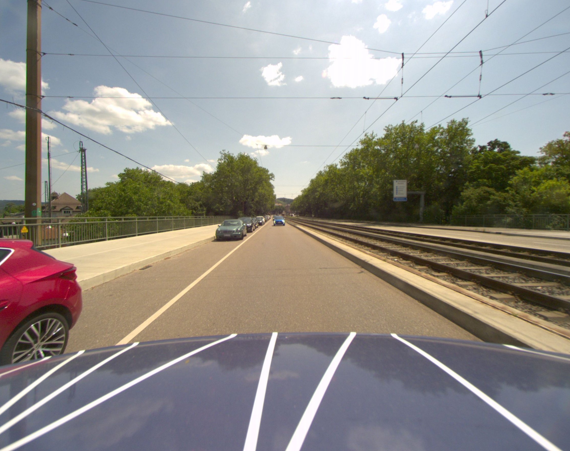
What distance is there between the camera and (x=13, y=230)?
23.9ft

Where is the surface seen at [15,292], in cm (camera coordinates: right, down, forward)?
(-256, 63, 210)

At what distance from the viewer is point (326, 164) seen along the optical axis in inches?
2390

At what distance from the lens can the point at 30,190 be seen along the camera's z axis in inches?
324

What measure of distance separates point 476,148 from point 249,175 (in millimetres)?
40933

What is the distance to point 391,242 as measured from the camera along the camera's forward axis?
11.9m

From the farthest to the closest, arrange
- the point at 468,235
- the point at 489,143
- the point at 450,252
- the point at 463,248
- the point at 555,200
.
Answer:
the point at 489,143 > the point at 555,200 > the point at 468,235 > the point at 463,248 > the point at 450,252

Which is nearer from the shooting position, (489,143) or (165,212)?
(165,212)

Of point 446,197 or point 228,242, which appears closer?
point 228,242

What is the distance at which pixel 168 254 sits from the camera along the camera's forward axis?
9.04m

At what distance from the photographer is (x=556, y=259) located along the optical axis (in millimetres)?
7243

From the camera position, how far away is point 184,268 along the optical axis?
7.62 metres

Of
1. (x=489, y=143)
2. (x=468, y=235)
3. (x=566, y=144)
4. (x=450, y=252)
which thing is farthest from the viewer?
(x=489, y=143)

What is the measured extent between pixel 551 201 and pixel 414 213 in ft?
54.5

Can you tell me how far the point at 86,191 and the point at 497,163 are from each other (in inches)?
1998

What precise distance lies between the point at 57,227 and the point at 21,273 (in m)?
9.14

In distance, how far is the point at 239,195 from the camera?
173 feet

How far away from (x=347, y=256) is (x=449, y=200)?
35962 mm

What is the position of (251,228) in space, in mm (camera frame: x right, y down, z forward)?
(-3228, 305, 21489)

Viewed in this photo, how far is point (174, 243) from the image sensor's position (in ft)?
39.7

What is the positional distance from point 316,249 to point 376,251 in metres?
2.90

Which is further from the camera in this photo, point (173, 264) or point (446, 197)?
point (446, 197)

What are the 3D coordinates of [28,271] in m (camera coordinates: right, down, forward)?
(-2.74, 0.49, 2.36)
